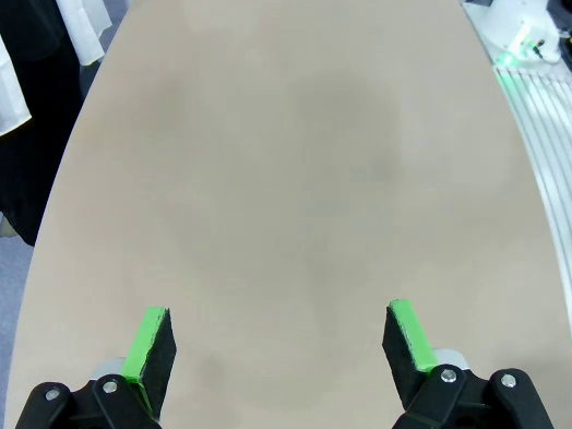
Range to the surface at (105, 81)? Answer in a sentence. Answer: Looking through the camera, the surface at (105, 81) is about 506 mm away.
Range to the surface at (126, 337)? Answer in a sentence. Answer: Looking through the camera, the surface at (126, 337) is about 345 mm away.
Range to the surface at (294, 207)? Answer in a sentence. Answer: Looking through the camera, the surface at (294, 207) is about 411 mm away.
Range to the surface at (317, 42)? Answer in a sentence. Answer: Looking through the camera, the surface at (317, 42) is about 539 mm away.
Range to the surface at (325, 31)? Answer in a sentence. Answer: Looking through the camera, the surface at (325, 31) is about 553 mm away.
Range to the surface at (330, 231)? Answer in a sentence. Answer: Looking through the camera, the surface at (330, 231) is about 399 mm away.
